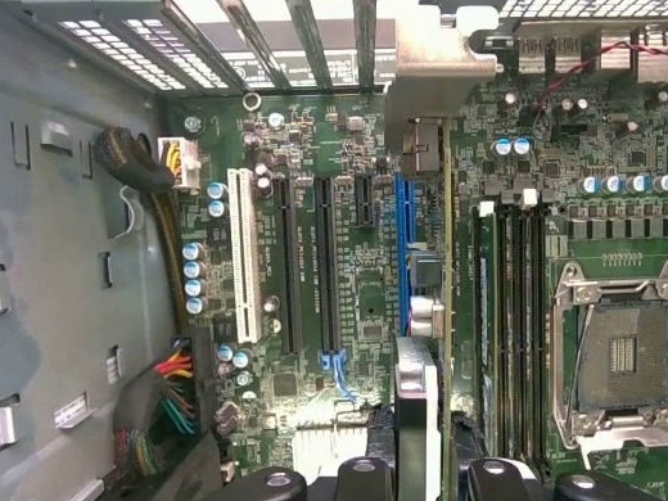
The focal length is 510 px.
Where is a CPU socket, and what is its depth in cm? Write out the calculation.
Position in the image: (619, 350)
Edges: (619, 279), (625, 441)
Size in pixels = √((625 − 619)² + (441 − 279)²) = 162 px
True size ≈ 8.6 cm
Distance from the camera = focal length × true size / size in pixels = 510 × 8.6 / 162 = 27.1 cm
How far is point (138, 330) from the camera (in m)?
0.22
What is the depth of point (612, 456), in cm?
27.9
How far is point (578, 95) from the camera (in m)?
0.26
